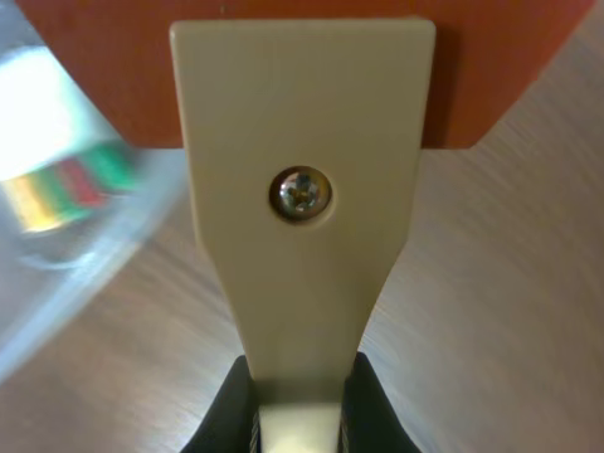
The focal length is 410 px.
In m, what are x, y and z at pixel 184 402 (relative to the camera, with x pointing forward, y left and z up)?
(0.283, 0.082, -0.123)

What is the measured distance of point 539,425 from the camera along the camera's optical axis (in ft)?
0.984

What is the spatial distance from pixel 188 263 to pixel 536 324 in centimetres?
24.1

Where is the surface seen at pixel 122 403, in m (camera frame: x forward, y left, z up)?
(0.281, 0.125, -0.124)

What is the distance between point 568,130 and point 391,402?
0.705 feet

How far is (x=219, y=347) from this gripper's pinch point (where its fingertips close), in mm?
195

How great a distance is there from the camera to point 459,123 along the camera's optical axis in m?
0.063

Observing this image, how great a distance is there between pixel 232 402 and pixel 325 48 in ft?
0.188

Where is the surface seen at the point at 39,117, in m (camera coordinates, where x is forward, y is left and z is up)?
(0.214, 0.141, 0.058)

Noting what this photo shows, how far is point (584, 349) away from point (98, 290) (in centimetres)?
33.6

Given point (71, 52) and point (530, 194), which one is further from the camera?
point (530, 194)

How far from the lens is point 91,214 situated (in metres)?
0.255

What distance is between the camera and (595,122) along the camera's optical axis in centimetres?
26.0

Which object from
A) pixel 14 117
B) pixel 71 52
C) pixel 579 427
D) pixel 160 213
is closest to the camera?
pixel 71 52

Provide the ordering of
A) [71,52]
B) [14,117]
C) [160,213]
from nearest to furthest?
[71,52]
[14,117]
[160,213]

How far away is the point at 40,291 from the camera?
10.34 inches

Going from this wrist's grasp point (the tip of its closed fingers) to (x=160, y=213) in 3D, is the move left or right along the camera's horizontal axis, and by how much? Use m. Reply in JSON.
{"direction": "left", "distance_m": 0.087}

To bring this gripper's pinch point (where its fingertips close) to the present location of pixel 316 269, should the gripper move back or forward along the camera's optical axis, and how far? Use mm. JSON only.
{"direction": "back", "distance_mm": 27}

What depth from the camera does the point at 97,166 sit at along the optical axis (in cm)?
24.8

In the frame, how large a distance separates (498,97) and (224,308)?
23.7 cm

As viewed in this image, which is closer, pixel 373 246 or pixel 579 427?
pixel 373 246

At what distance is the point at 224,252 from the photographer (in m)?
0.066

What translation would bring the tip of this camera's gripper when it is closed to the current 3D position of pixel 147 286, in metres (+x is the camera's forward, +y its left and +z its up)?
(0.171, 0.099, -0.005)

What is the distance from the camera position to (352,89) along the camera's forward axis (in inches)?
2.15

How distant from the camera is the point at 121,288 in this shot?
265 mm

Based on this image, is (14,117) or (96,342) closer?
(14,117)

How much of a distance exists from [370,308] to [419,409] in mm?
260
